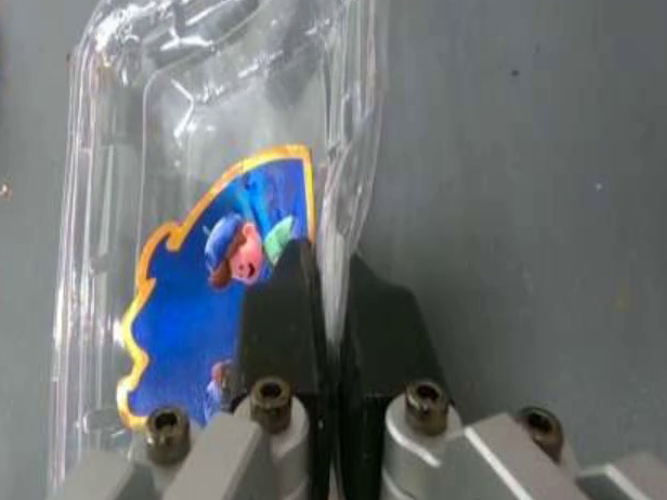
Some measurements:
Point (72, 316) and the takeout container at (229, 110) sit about 0.08m from each other.
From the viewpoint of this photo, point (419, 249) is 0.14m away.
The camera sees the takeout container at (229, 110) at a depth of 0.17m.
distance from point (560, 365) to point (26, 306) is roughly 0.19m
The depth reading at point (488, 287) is 0.13m.
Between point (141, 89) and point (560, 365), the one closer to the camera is point (560, 365).
